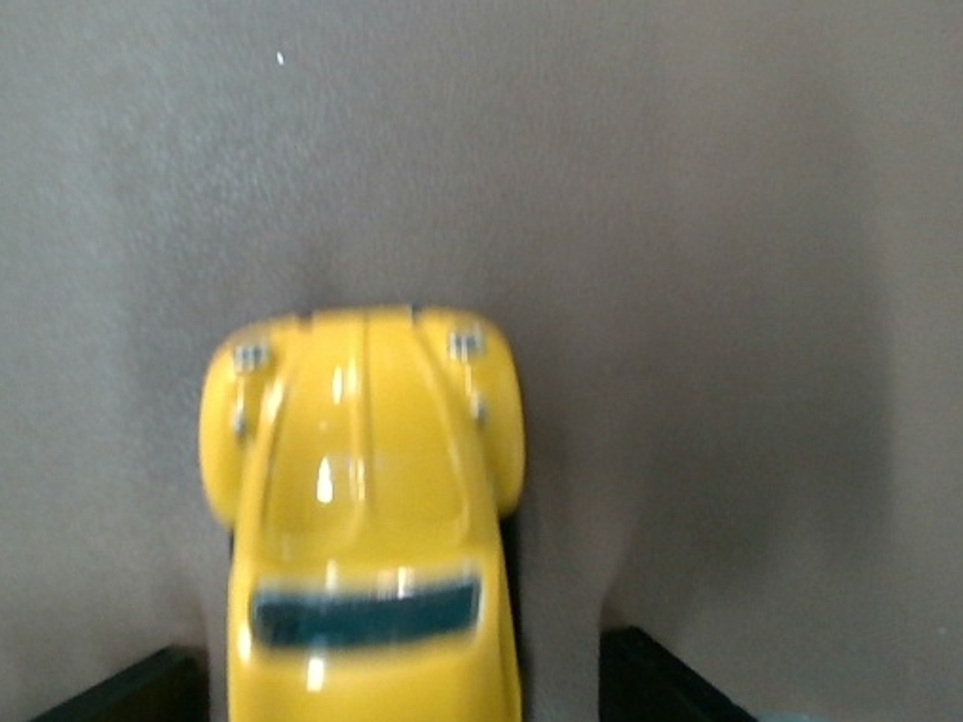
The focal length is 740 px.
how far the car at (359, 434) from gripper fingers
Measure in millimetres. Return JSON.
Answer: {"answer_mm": 78}
